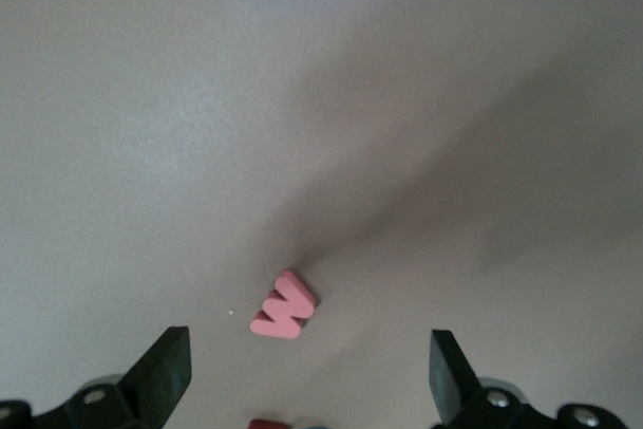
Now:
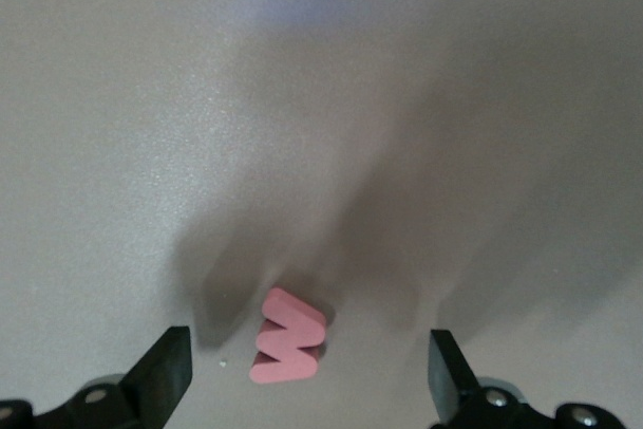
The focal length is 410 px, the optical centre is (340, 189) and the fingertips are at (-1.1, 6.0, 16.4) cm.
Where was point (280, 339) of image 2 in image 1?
[280, 307]
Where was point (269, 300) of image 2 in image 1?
[280, 278]
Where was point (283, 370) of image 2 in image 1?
[276, 329]
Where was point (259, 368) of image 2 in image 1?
[258, 322]
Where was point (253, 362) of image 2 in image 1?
[254, 317]
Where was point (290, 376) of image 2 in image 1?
[280, 335]
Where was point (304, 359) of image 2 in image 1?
[292, 325]
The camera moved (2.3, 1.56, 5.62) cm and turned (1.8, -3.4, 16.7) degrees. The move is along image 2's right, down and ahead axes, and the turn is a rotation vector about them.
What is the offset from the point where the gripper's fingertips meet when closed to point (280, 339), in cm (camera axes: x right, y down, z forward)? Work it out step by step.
In image 1: (280, 307)
Lens distortion: small
Corrected for the turn = (280, 307) rotated by (-1.8, 3.4, -16.7) degrees = (342, 329)
Parallax in x = 342 - 280 = 62 px
Pixels from centre = 342 - 340 = 2 px
Depth = (focal length × move right - pixels from centre × move ahead) / parallax = (410 × 2.3 - 2 × 5.62) / 62 = (943 - 11.24) / 62 = 931.76 / 62 = 15.0 cm
Right of the camera = (x - centre x) × depth / focal length = (280 - 340) × 15.0 / 410 = -2.2 cm
Down from the camera = (y - centre y) × depth / focal length = (339 - 189) × 15.0 / 410 = 5.5 cm
Offset = (right, down, depth) - fingertips = (-2.2, 5.5, 15.0) - (-1.1, 6.0, 16.4) = (-1.1, -0.5, -1.4) cm
Would closing now pinch that exact spot? yes
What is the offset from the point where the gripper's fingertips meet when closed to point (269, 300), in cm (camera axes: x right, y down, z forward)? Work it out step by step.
In image 1: (280, 278)
Lens distortion: small
Corrected for the turn = (280, 278) rotated by (-1.8, 3.4, -16.7) degrees = (334, 301)
Parallax in x = 334 - 269 = 65 px
Pixels from centre = 334 - 340 = -6 px
Depth = (focal length × move right - pixels from centre × move ahead) / parallax = (410 × 2.3 - (-6) × 5.62) / 65 = (943 - (-33.72)) / 65 = 976.72 / 65 = 15.0 cm
Right of the camera = (x - centre x) × depth / focal length = (269 - 340) × 15.0 / 410 = -2.6 cm
Down from the camera = (y - centre y) × depth / focal length = (300 - 189) × 15.0 / 410 = 4.1 cm
Offset = (right, down, depth) - fingertips = (-2.6, 4.1, 15.0) - (-1.1, 6.0, 16.4) = (-1.5, -1.9, -1.4) cm
Would closing now pinch that exact spot? no
